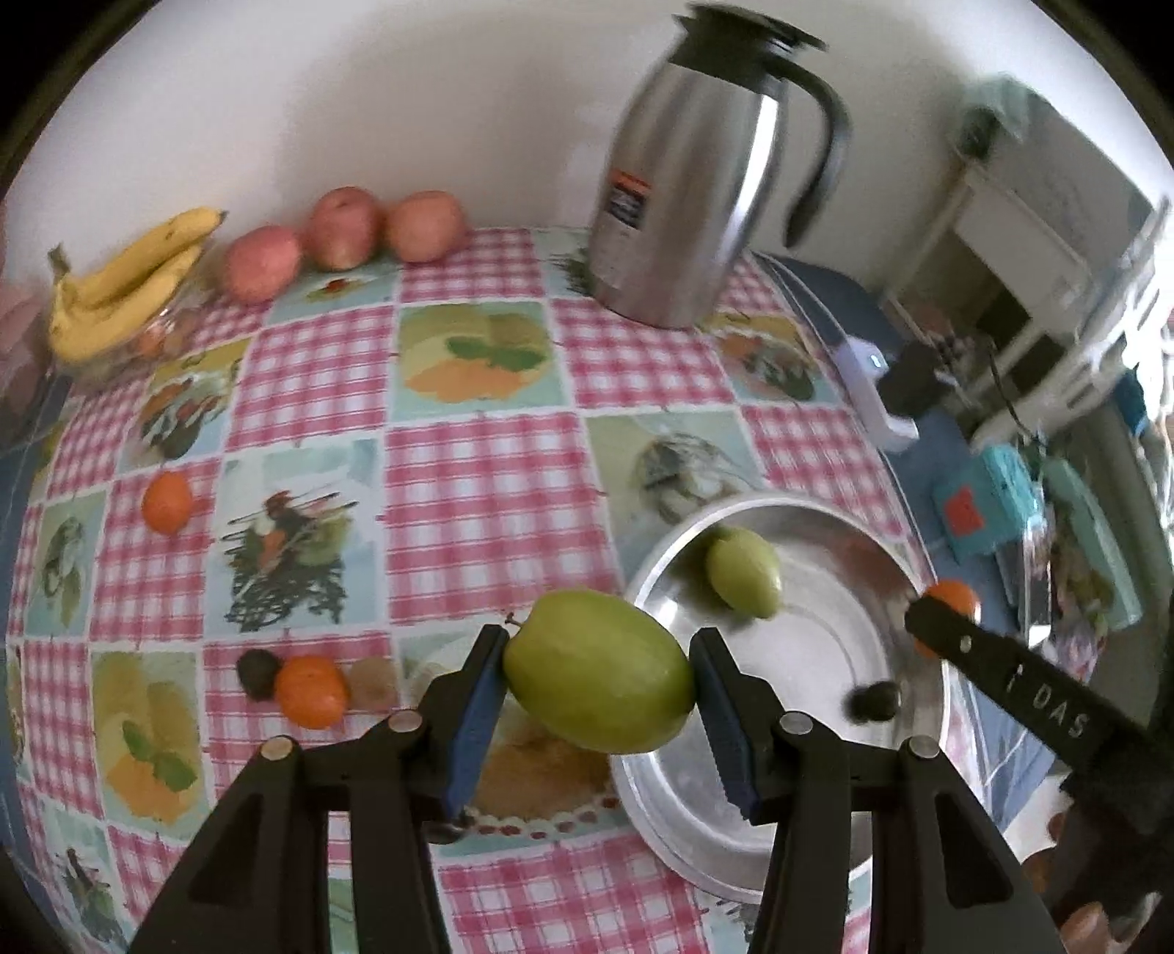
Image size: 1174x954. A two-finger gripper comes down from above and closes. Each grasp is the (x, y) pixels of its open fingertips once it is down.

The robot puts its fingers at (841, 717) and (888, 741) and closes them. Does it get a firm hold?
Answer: No

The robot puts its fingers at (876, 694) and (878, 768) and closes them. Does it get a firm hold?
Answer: No

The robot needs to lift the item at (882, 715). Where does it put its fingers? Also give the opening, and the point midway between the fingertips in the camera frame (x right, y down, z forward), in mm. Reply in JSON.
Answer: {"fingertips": [[870, 666], [875, 740]], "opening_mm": 49, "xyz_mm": [172, 115, 224]}

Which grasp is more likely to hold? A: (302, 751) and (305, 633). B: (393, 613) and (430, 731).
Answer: A

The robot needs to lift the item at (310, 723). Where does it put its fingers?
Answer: [[305, 742], [371, 637]]

